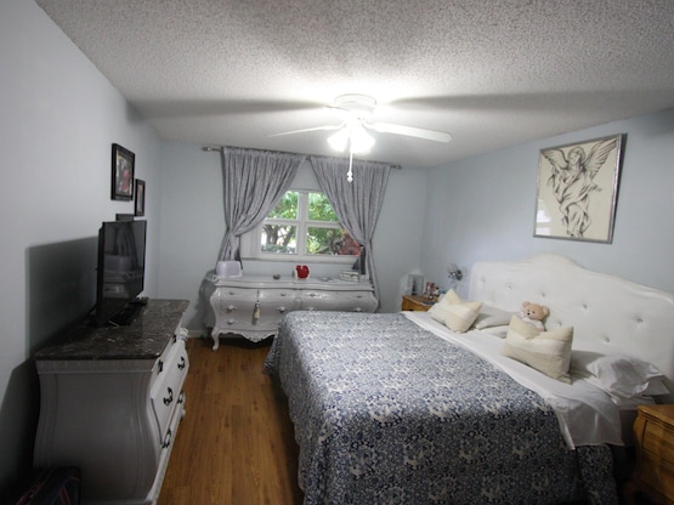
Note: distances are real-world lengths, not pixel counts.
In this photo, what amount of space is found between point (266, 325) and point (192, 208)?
1657mm

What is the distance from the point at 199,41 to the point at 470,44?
1260 millimetres

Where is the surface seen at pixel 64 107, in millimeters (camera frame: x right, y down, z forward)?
(-1378, -734, 1765)

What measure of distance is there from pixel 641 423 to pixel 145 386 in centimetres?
250

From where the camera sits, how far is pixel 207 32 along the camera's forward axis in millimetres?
1621

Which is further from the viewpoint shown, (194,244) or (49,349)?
(194,244)

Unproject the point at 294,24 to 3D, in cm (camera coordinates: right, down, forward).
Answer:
(-19, -98, 154)

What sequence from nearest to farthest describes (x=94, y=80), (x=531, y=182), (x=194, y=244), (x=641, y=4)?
(x=641, y=4)
(x=94, y=80)
(x=531, y=182)
(x=194, y=244)

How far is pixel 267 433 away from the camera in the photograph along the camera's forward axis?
8.26 feet

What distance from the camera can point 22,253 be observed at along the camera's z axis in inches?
58.0

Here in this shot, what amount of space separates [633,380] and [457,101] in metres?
1.94

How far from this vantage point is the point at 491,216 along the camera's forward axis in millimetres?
3774

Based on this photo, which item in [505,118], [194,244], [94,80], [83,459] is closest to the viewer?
[83,459]

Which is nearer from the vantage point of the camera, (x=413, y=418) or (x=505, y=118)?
(x=413, y=418)

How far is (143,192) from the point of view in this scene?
127 inches

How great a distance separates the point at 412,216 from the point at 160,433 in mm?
3985

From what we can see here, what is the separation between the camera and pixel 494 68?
188 cm

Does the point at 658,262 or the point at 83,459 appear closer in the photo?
the point at 83,459

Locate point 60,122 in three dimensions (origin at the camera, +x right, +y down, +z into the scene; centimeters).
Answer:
(-137, -64, 172)

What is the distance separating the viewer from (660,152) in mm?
2367

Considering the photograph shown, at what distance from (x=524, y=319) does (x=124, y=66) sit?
10.7 feet

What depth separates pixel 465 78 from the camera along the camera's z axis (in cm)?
201

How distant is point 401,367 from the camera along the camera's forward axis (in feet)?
7.36
